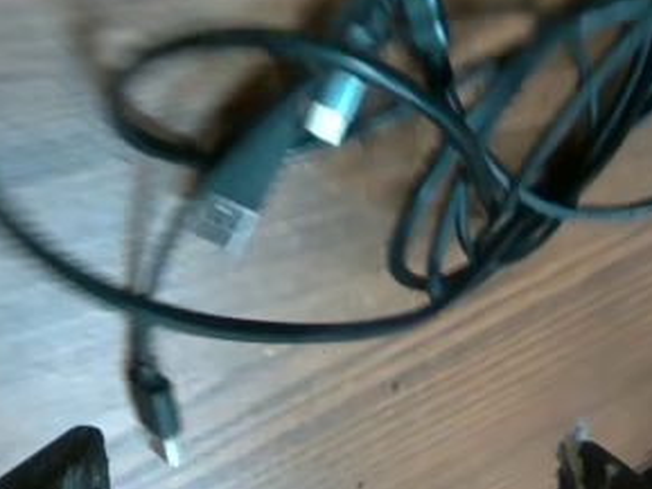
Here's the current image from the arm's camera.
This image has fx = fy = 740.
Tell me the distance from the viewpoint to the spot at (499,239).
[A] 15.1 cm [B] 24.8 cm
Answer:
[B]
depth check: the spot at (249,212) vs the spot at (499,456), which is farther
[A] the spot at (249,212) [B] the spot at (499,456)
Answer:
[B]
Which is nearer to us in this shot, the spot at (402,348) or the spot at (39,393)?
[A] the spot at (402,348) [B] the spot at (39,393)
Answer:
[B]
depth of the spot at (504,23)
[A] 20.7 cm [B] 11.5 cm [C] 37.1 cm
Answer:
[A]
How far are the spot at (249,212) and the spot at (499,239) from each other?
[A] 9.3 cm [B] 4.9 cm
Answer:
[A]
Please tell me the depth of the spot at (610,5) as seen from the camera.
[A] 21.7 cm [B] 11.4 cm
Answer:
[A]
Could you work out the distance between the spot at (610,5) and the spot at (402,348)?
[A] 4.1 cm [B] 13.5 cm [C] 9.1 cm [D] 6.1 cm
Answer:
[B]
